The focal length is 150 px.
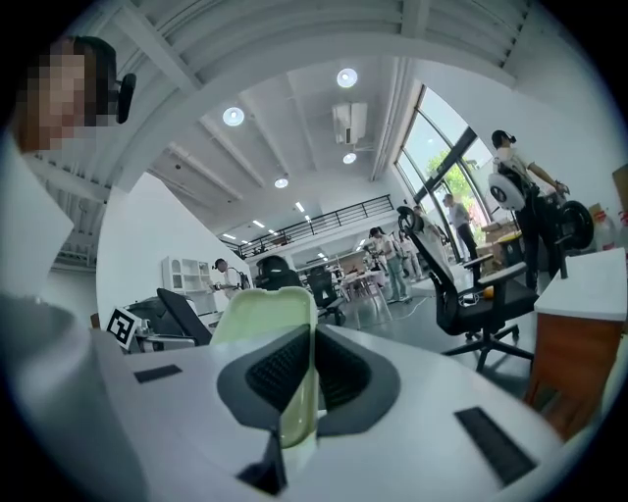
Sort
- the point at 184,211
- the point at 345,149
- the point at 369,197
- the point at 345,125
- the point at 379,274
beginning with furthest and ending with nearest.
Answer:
the point at 369,197 → the point at 345,149 → the point at 345,125 → the point at 184,211 → the point at 379,274

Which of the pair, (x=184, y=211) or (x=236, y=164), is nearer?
(x=184, y=211)

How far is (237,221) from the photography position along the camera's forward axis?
650.0cm

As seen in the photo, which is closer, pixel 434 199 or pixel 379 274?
pixel 379 274

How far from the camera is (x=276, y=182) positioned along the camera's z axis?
5118 mm

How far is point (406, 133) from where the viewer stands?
146.23 inches

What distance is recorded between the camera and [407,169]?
4.658m

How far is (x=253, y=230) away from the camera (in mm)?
6582

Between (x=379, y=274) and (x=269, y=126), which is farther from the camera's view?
(x=269, y=126)

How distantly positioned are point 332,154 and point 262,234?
4.709 m

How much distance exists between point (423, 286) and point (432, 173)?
10.915 ft

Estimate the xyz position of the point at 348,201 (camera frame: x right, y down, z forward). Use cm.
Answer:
(142.1, -226.0, 634.0)

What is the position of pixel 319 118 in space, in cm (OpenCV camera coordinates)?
(7.7, -441.5, 389.0)

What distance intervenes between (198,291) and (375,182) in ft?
24.653

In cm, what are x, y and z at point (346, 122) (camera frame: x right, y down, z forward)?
(93.5, -408.5, 371.6)

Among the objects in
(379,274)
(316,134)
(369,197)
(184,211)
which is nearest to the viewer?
(379,274)

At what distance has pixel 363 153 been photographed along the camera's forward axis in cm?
568.9

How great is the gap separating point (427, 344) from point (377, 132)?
20.440 ft

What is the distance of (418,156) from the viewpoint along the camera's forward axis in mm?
3775

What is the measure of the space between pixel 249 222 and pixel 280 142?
370.8cm

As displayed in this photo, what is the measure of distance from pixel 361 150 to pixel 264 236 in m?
5.473

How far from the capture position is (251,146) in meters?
4.462

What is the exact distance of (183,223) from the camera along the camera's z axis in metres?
2.612
